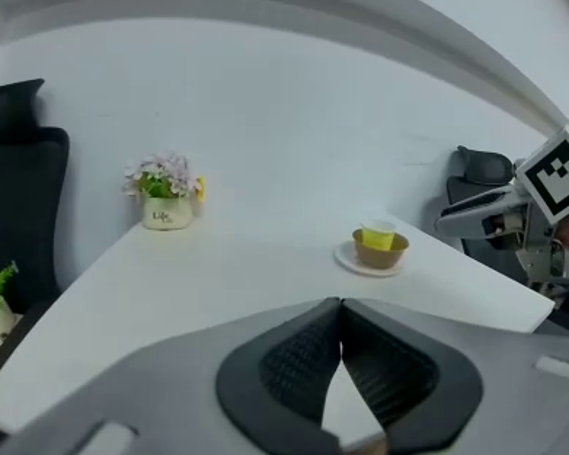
[request] whats closer to the camera the flower pot at 166,210 or the brown bowl at 380,249
[reply] brown bowl
[request] Is the spot at pixel 329,26 at a shallower depth than the spot at pixel 432,221? Yes or no?
[reply] Yes.
[request] How far away does the spot at pixel 419,329 sit from the point where this was shot (mm)? Digits only.
[reply] 70
[request] Looking at this photo, what's the depth of the spot at pixel 301,345 (mm)? Digits only.
[reply] 84
[request] Judging by depth only, is the spot at pixel 214,358 nearer to the viewer than the spot at pixel 432,18? Yes or no?
[reply] Yes.
[request] camera to the spot at pixel 398,149 distance pls
Use mm. Digits only.
[reply] 674
[request] need distance the brown bowl at 380,249 to the flower pot at 166,210
Use mm. Digits only.
[reply] 488
